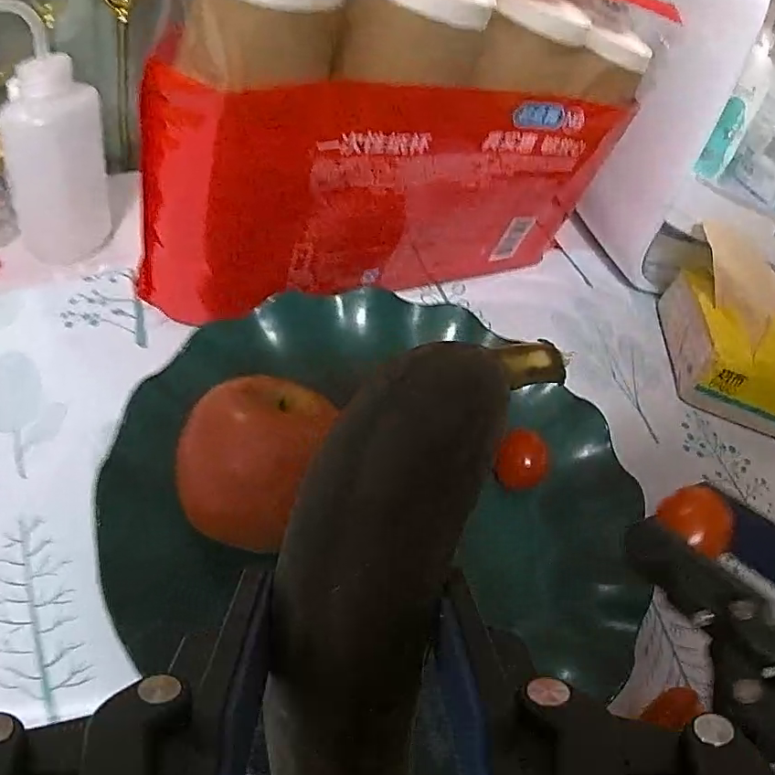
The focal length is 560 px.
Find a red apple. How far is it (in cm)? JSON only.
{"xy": [248, 460], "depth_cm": 18.8}
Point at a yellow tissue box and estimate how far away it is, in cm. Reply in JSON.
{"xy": [750, 355], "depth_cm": 29.4}
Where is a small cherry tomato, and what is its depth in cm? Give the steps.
Position in the image: (522, 460)
Endpoints: (521, 429), (521, 491)
Apparent size = 491 − 429 = 62 px
Actual size ≈ 2.9 cm
Depth = focal length × actual size ÷ apparent size = 560 × 2.9 ÷ 62 = 26.2 cm
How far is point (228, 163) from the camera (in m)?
0.20
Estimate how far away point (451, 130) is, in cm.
22.4
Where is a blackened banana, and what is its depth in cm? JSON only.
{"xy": [385, 556], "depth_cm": 10.2}
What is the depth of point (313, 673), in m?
0.10
